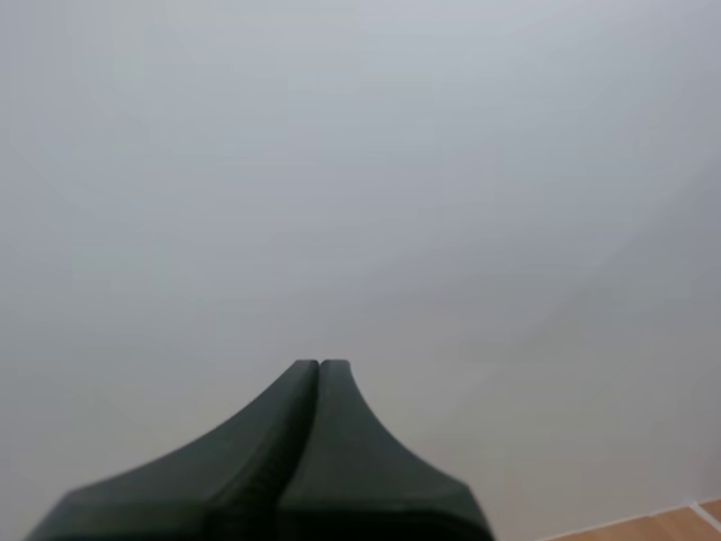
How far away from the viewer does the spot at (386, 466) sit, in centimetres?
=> 6 centimetres.
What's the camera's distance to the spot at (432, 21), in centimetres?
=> 37 centimetres.
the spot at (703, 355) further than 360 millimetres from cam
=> Yes.
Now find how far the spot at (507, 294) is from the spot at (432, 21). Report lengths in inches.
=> 10 inches.
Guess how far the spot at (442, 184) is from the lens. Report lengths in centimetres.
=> 41 centimetres.
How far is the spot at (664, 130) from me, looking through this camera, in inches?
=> 17 inches.
